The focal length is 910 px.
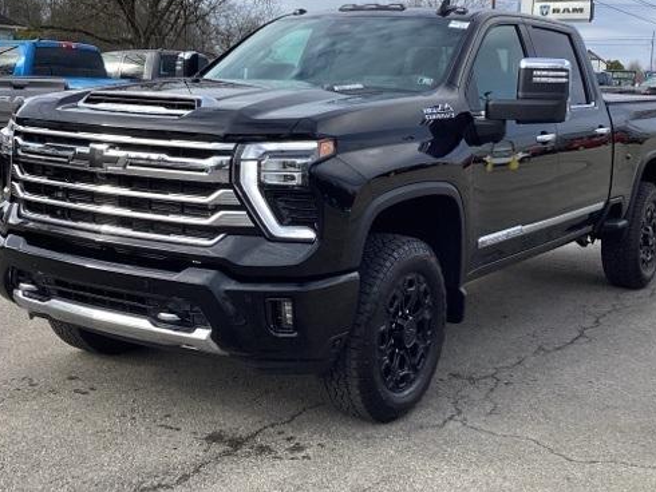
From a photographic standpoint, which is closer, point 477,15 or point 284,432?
point 284,432

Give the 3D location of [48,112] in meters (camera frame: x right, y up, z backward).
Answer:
(-1.26, 0.60, -4.04)

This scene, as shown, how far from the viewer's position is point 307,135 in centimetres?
352

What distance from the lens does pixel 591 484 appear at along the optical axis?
3.63m

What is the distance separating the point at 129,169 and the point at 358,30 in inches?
76.6

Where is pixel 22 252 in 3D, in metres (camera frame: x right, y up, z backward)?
(-1.36, -0.03, -4.03)

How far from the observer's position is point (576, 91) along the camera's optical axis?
19.5 ft

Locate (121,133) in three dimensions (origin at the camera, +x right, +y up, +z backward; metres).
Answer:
(-0.86, 0.47, -3.75)

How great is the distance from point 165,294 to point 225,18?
128ft

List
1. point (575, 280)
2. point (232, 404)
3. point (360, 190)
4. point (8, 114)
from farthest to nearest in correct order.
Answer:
point (8, 114) → point (575, 280) → point (232, 404) → point (360, 190)

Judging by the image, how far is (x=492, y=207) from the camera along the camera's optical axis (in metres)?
4.74

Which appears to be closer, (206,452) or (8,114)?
(206,452)

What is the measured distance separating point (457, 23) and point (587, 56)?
1796 millimetres

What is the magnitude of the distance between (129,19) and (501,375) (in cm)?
3650

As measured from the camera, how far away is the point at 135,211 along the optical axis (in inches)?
147

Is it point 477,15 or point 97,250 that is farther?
point 477,15

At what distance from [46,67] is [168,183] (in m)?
11.1

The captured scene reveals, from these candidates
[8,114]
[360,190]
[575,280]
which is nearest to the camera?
[360,190]

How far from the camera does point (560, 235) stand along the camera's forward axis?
574 centimetres

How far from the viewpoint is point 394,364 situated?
411 cm

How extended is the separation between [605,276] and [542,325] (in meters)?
1.42

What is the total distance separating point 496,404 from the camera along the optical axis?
14.6 feet

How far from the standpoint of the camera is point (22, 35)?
4271cm
